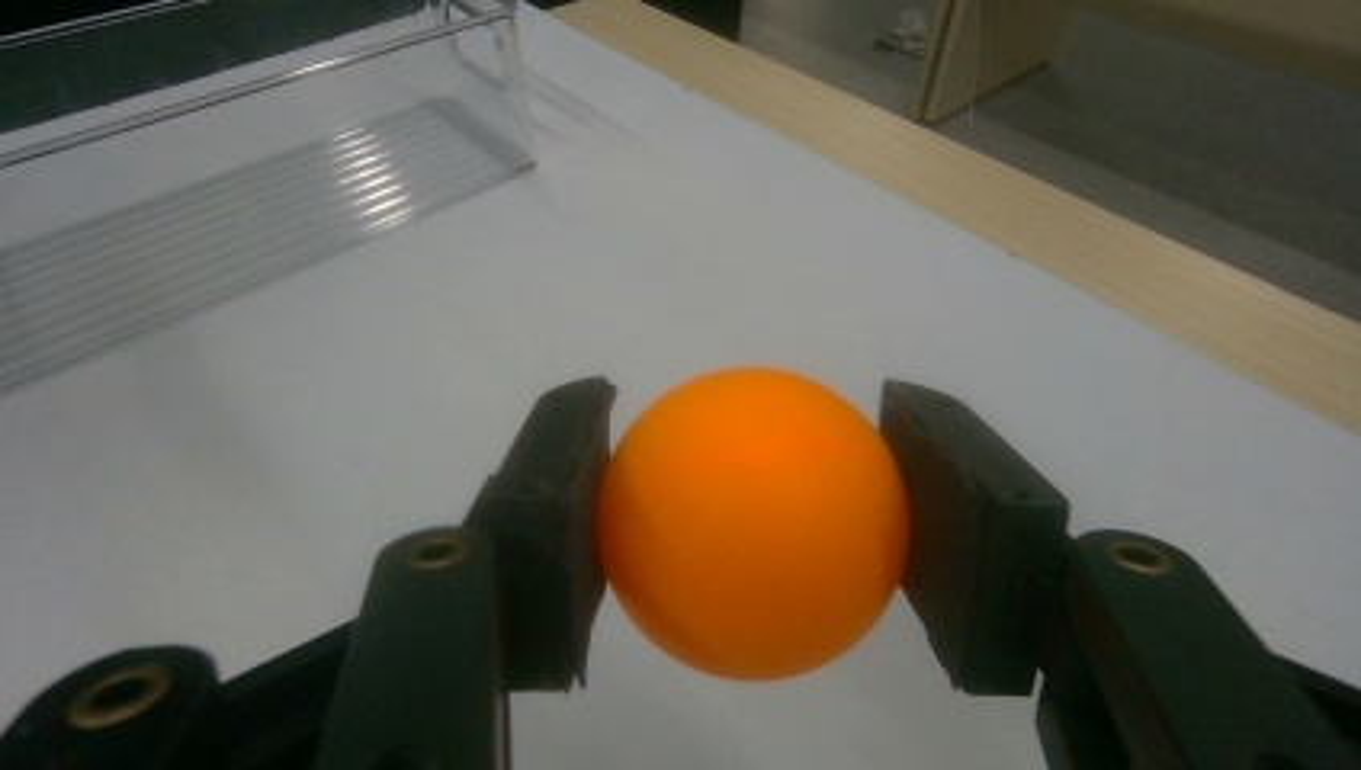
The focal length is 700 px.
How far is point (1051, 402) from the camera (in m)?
0.242
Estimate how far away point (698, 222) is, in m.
0.308
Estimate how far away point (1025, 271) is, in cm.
28.8
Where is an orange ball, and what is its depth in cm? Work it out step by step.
Location: (752, 498)
Endpoints: (752, 370), (752, 678)
Apparent size = 678 − 370 = 308 px
Physical size ≈ 3.4 cm
Depth = focal length × physical size / apparent size = 700 × 3.4 / 308 = 7.7 cm
